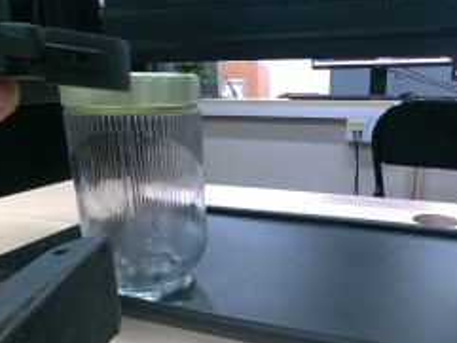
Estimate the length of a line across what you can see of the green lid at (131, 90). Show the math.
True size ≈ 7.6 cm
Edge pixels: (59, 90), (200, 90)
Size in pixels = 200 − 59 = 141 px
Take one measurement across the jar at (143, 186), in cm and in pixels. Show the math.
True size ≈ 7.3 cm
Edge pixels: (77, 191), (203, 183)
Size in pixels = √((203 − 77)² + (191 − 183)²) = 126 px
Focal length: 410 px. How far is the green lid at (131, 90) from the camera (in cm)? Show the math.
Distance from the camera = focal length × true size / size in pixels = 410 × 7.6 / 141 = 22.1 cm
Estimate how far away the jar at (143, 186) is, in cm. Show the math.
Distance from the camera = focal length × true size / size in pixels = 410 × 7.3 / 126 = 23.8 cm
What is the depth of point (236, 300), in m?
0.262
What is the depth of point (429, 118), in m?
0.919
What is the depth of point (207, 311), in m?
0.250
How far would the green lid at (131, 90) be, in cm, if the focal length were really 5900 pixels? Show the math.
Distance from the camera = focal length × true size / size in pixels = 5900 × 7.6 / 141 = 318.0 cm
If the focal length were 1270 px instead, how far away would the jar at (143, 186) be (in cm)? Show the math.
Distance from the camera = focal length × true size / size in pixels = 1270 × 7.3 / 126 = 73.6 cm
